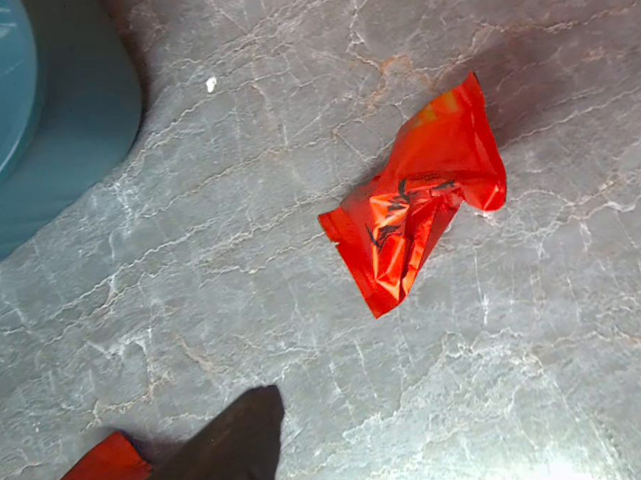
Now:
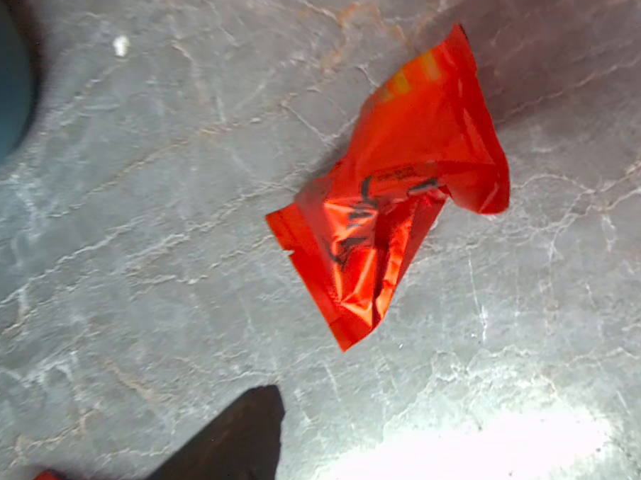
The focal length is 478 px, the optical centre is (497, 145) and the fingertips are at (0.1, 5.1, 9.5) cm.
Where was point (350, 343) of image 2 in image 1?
[382, 313]
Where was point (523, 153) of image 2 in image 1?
[519, 173]
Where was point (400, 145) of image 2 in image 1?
[427, 157]
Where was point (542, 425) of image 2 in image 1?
[531, 396]
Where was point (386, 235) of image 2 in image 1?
[413, 229]
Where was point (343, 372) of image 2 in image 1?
[370, 349]
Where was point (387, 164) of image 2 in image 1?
[418, 170]
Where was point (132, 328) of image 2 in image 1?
[200, 309]
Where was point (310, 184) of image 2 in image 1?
[352, 193]
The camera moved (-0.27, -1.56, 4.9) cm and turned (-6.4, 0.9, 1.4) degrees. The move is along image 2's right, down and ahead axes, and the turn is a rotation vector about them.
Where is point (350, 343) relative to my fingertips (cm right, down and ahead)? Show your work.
Match in image 1: (382, 313)
Lens distortion: small
Corrected for the turn = (382, 313) rotated by (6.4, -0.9, -1.4) degrees = (381, 258)
Parallax in y = 258 - 343 = -85 px
Pixels from centre = 258 - 145 = 113 px
Depth = (focal length * move down - pixels from centre * move ahead) / parallax = (478 * (-1.56) - 113 * 4.9) / (-85) = (-745.68 - 553.7) / (-85) = -1299.38 / (-85) = 15.3 cm
Right of the camera ≈ -4.7 cm
Down from the camera ≈ 5.9 cm
From the fingertips = (right, down, depth) - fingertips = (-4.7, 5.9, 15.3) - (0.1, 5.1, 9.5) = (-4.8, 0.8, 5.8) cm
Between the fingers? no
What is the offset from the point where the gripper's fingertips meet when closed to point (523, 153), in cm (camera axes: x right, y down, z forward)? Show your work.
Match in image 1: (519, 173)
Lens distortion: small
Corrected for the turn = (519, 173) rotated by (6.4, -0.9, -1.4) degrees = (511, 119)
Parallax in y = 119 - 153 = -34 px
Pixels from centre = 119 - 145 = -26 px
Depth = (focal length * move down - pixels from centre * move ahead) / parallax = (478 * (-1.56) - (-26) * 4.9) / (-34) = (-745.68 - (-127.4)) / (-34) = -618.28 / (-34) = 18.2 cm
Right of the camera = (x - centre x) * depth / focal length = (523 - 497) * 18.2 / 478 = 1.0 cm
Down from the camera = (y - centre y) * depth / focal length = (153 - 145) * 18.2 / 478 = 0.3 cm
From the fingertips = (right, down, depth) - fingertips = (1.0, 0.3, 18.2) - (0.1, 5.1, 9.5) = (0.9, -4.8, 8.7) cm
Between the fingers? no
